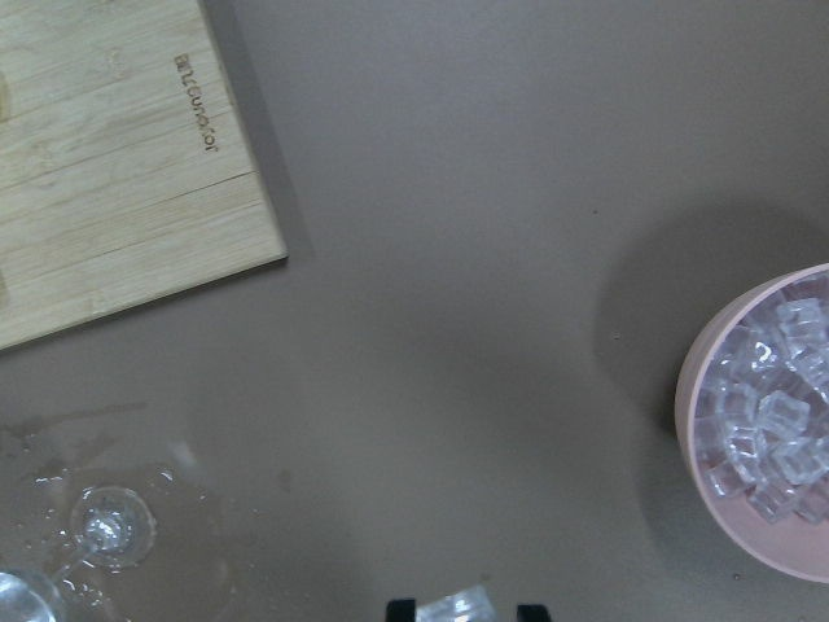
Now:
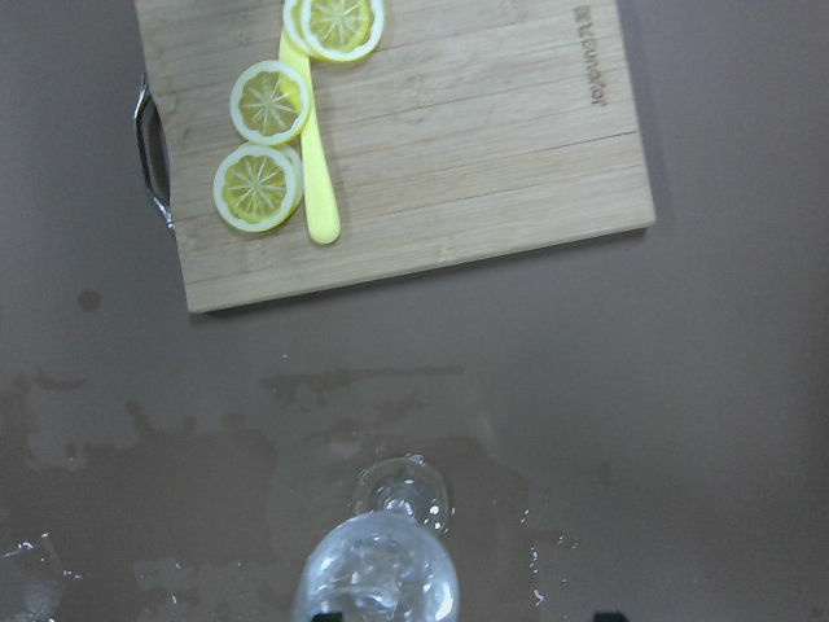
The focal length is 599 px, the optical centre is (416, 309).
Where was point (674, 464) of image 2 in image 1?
[340, 464]
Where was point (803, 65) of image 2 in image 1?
[410, 82]
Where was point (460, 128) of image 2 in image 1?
[89, 188]
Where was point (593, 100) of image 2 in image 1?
[207, 146]
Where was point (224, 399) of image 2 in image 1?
out of view
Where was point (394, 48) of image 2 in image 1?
[14, 118]
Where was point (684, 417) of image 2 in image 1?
[343, 423]
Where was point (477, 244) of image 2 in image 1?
[124, 294]
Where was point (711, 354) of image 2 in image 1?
[359, 364]
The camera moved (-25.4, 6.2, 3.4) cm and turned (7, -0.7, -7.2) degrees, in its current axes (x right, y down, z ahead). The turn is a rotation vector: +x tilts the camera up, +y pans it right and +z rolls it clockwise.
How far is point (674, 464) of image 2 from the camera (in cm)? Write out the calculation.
Match in image 1: (340, 464)
Lens distortion: small
Without the rotation = (340, 464) rotated by (-7, 0.7, 7.2) degrees = (320, 534)
Shift in x = 320 - 674 = -354 px
Pixels from centre = 320 - 416 = -96 px
Depth = (focal length × move right - pixels from centre × move ahead) / shift = (599 × (-25.4) - (-96) × 3.4) / (-354) = (-15214.6 - (-326.4)) / (-354) = -14888.2 / (-354) = 42.1 cm
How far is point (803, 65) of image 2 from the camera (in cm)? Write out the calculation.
Match in image 1: (410, 82)
Lens distortion: small
Without the rotation = (410, 82) rotated by (-7, 0.7, 7.2) degrees = (440, 164)
Shift in x = 440 - 803 = -363 px
Pixels from centre = 440 - 416 = 24 px
Depth = (focal length × move right - pixels from centre × move ahead) / shift = (599 × (-25.4) - 24 × 3.4) / (-363) = (-15214.6 - 81.6) / (-363) = -15296.2 / (-363) = 42.1 cm
